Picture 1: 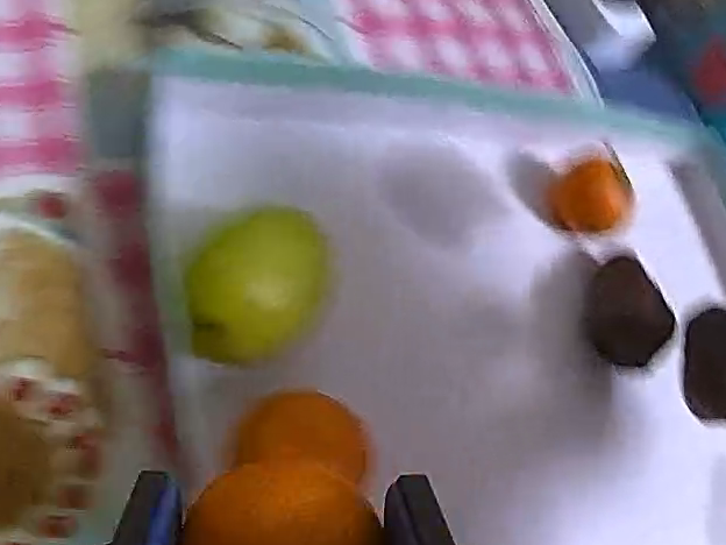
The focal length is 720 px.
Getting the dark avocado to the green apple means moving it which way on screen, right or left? left
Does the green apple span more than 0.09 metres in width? no
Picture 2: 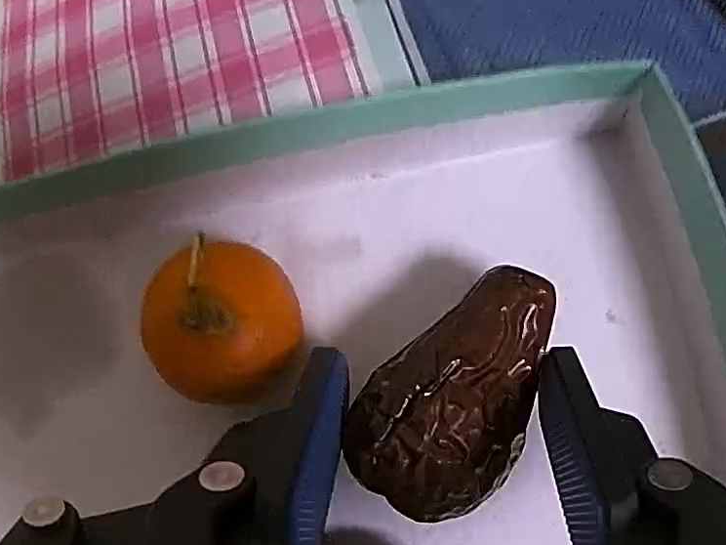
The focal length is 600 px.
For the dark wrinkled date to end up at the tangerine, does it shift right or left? left
